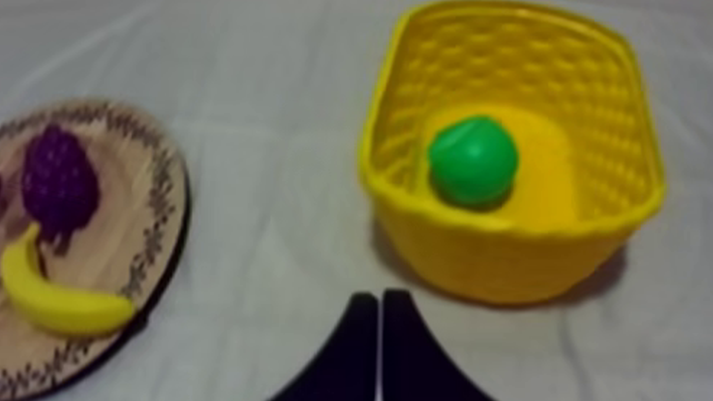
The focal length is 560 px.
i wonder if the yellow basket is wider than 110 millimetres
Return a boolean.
True
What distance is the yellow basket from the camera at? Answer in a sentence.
That's 299 millimetres.
